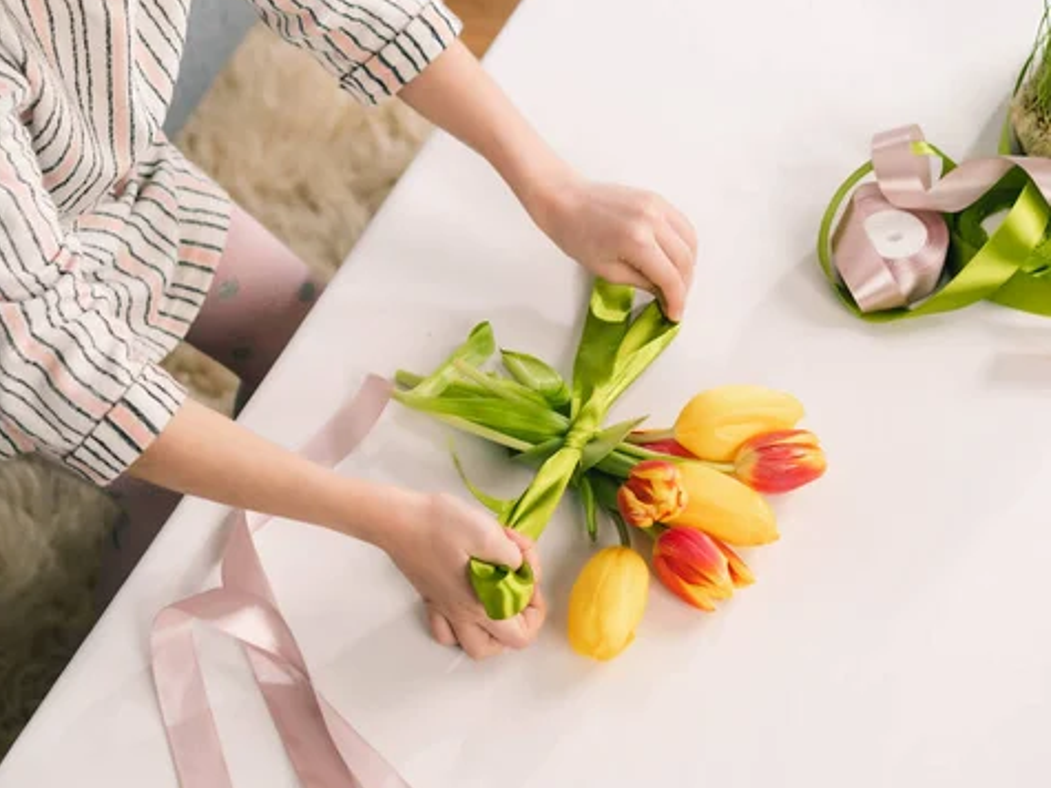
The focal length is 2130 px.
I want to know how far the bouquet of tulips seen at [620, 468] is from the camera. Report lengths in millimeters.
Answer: The bouquet of tulips seen at [620, 468] sits about 1327 mm away.
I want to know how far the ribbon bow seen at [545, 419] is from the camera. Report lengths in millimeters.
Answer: The ribbon bow seen at [545, 419] sits about 1331 mm away.
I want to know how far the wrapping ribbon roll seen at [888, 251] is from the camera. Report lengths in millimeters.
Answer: The wrapping ribbon roll seen at [888, 251] sits about 1381 mm away.
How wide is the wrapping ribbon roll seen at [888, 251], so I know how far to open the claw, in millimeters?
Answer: It's about 81 mm across.
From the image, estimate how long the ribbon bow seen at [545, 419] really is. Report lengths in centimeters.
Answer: About 20.6 cm.
